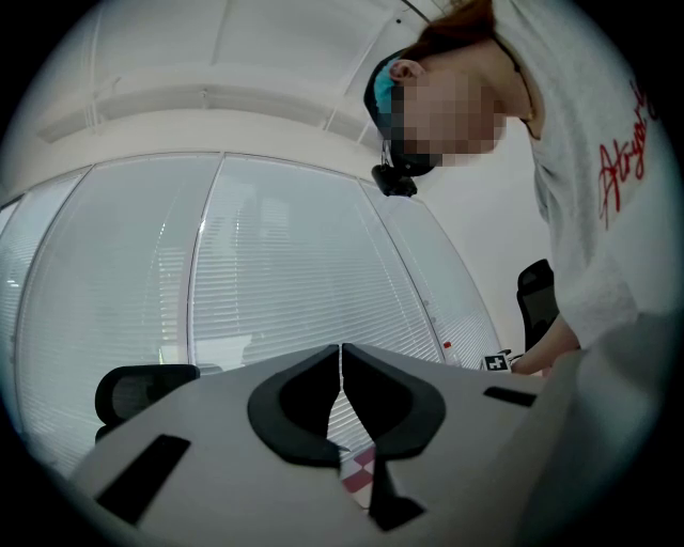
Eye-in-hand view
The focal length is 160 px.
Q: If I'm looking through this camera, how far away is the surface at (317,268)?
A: 71.1 centimetres.
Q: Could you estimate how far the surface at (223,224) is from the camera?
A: 59.5 centimetres.
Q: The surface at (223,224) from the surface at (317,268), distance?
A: 46.3 centimetres.
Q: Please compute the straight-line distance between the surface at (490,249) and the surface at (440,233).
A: 58.5 centimetres.
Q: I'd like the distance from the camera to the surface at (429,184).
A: 203.6 centimetres.
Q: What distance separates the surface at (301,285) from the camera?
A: 63.8 centimetres.
